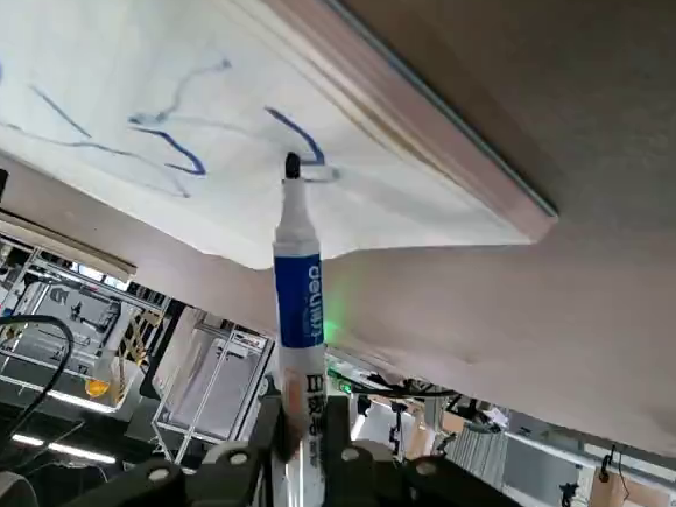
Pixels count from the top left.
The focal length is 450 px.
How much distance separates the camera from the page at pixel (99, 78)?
0.124 meters

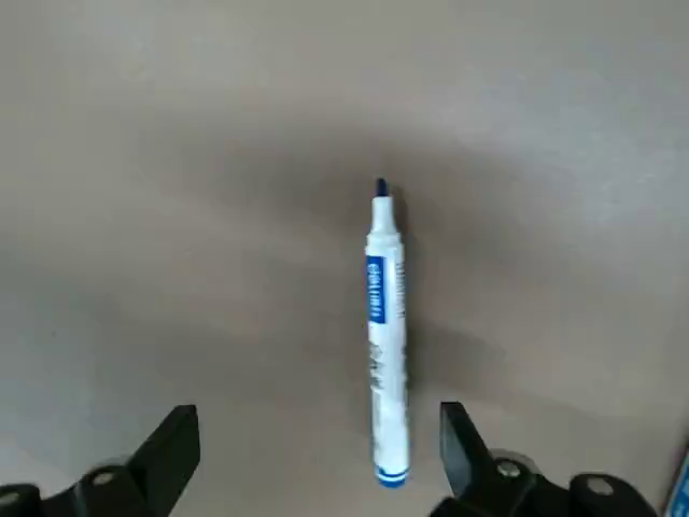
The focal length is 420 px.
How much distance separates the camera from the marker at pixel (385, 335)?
0.175 meters

